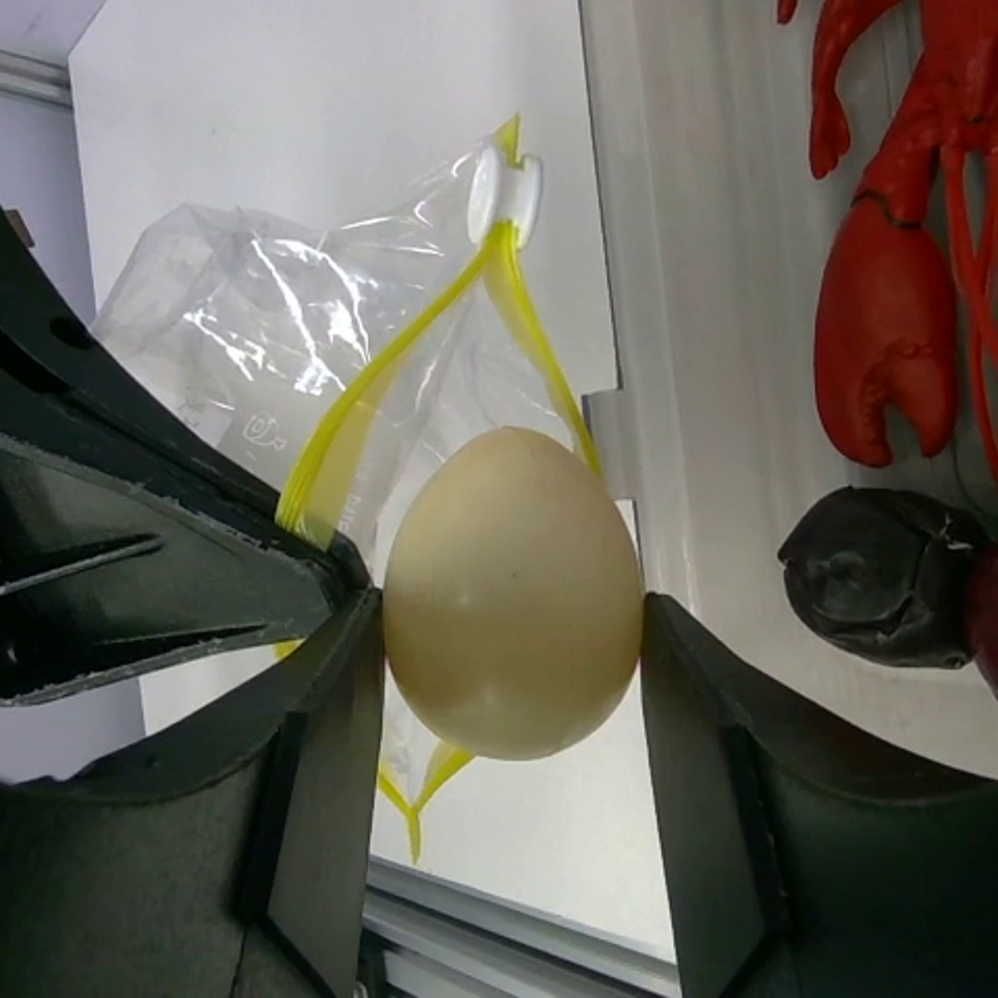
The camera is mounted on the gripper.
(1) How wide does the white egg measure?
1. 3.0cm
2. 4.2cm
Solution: 2.
